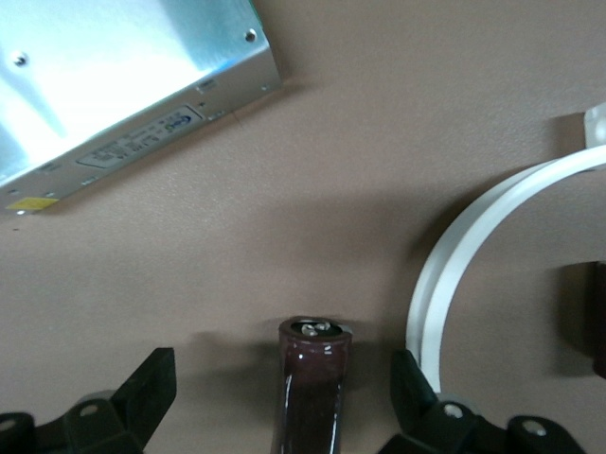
Question: Which has the larger distance to the camera, the spot at pixel x=37, y=219 or the dark maroon electrolytic capacitor at pixel x=312, y=379?
Answer: the spot at pixel x=37, y=219

Question: Which has the larger distance to the camera, the spot at pixel x=139, y=372 or the spot at pixel x=479, y=385?
Answer: the spot at pixel x=479, y=385

Question: Which has the larger distance to the camera, the spot at pixel x=50, y=40 or the spot at pixel x=197, y=192?
Answer: the spot at pixel x=197, y=192

Question: Let me check the distance from the dark maroon electrolytic capacitor at pixel x=312, y=379 to the spot at pixel x=479, y=385. Answer in inches.
Answer: around 3 inches

Question: How far away does the spot at pixel x=328, y=127 sit from the point where this was shot in inches?
Answer: around 6 inches

Question: What distance is there between the spot at pixel x=50, y=40 and the spot at pixel x=37, y=219 in inches?
Answer: around 3 inches

Question: Quick one: depth of the spot at pixel x=247, y=246 in inches?
Answer: around 6 inches

